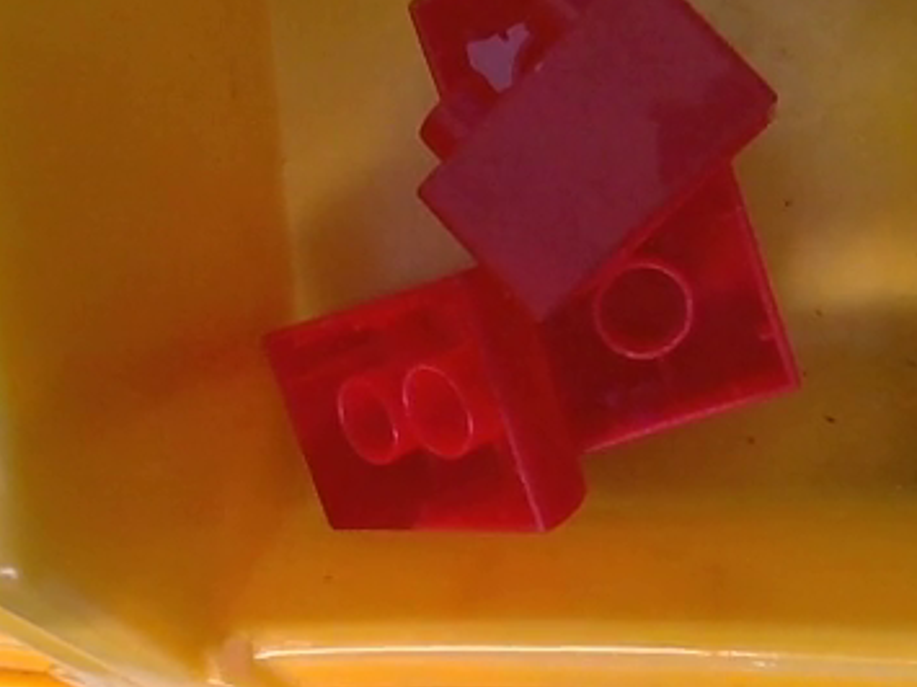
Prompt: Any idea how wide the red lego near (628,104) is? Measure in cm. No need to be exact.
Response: 2 centimetres

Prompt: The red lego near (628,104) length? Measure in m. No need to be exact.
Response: 0.03 metres

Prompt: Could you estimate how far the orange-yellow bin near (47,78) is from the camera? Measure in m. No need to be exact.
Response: 0.10 metres

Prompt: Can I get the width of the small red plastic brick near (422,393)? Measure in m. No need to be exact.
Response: 0.03 metres

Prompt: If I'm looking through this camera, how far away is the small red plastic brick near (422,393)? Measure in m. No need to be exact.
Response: 0.13 metres

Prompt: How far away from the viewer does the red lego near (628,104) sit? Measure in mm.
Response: 97 millimetres

